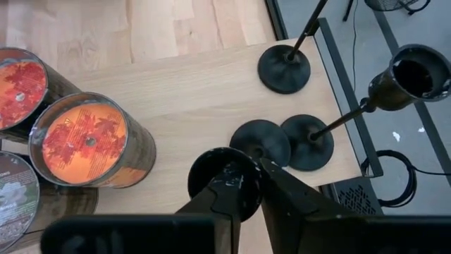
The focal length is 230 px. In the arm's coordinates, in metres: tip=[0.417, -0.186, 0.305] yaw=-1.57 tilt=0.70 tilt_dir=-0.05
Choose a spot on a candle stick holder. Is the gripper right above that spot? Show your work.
Candle stick holder: at (220, 178)
Going straight down, the gripper lands at: (229, 192)
Gap right in the picture ≈ -0.014 m
Gap up in the picture ≈ -0.009 m (as if seen from straight overhead; perspective puts the point's pixel above the landing spot)
Picture right, in the arm's axes = (cos(yaw), sin(yaw)) = (cos(-1.57), sin(-1.57)) = (0.001, -1.000)
Picture up, in the arm's axes = (-sin(yaw), cos(yaw)) = (1.000, 0.001)
Move = gap right × picture right + gap up × picture up = -0.014 × (0.001, -1.000) + (-0.009) × (1.000, 0.001) = (-0.009, 0.014) m
Target = tip + move = (0.417, -0.186) + (-0.009, 0.014) = (0.408, -0.172) m
Distance to move = √((-0.009)² + 0.014²) = 0.017 m
Lined up (within 0.02 m)? 0.017 < 0.02, so yes
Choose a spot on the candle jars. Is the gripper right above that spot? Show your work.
Candle jars: at (90, 142)
Going straight down, the gripper lands at: (229, 192)
Gap right in the picture ≈ -0.121 m
Gap up in the picture ≈ 0.033 m
Picture right, in the arm's axes = (cos(yaw), sin(yaw)) = (cos(-1.57), sin(-1.57)) = (0.001, -1.000)
Picture up, in the arm's axes = (-sin(yaw), cos(yaw)) = (1.000, 0.001)
Move = gap right × picture right + gap up × picture up = -0.121 × (0.001, -1.000) + 0.033 × (1.000, 0.001) = (0.033, 0.121) m
Target = tip + move = (0.417, -0.186) + (0.033, 0.121) = (0.450, -0.065) m
Distance to move = √(0.033² + 0.121²) = 0.125 m
Lined up (within 0.02 m)? 0.125 ≥ 0.02, so no
